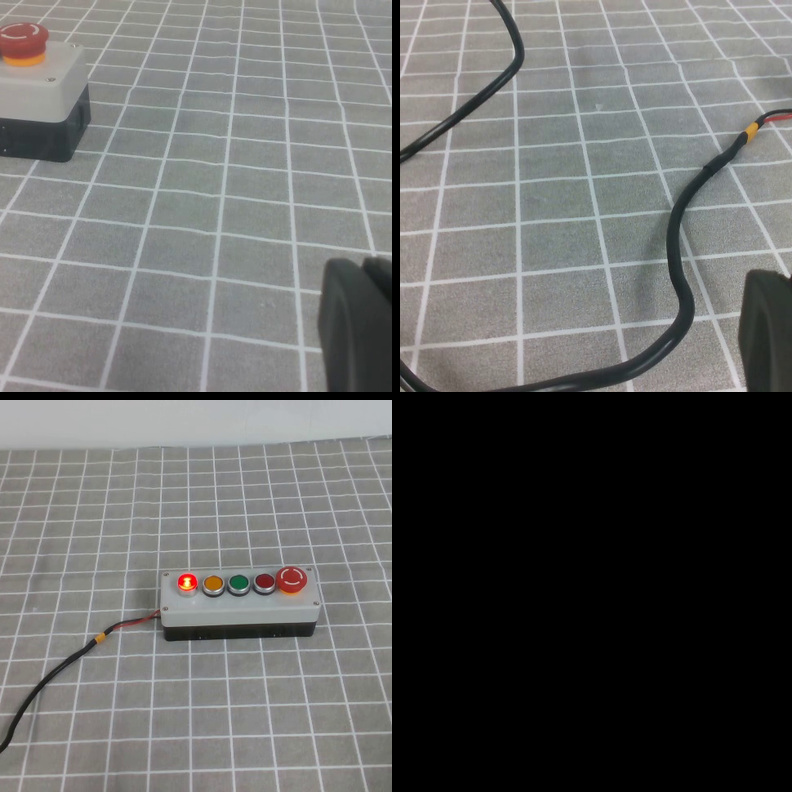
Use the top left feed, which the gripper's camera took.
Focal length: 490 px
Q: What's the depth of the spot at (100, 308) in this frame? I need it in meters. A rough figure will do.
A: 0.27 m
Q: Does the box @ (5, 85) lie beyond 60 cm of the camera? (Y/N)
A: N
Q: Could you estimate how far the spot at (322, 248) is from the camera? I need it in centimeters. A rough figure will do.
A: 32 cm
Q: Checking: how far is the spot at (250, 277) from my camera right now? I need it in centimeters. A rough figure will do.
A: 29 cm
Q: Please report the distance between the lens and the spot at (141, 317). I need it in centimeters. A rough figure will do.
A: 27 cm
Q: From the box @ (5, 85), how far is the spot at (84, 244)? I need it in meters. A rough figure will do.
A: 0.13 m
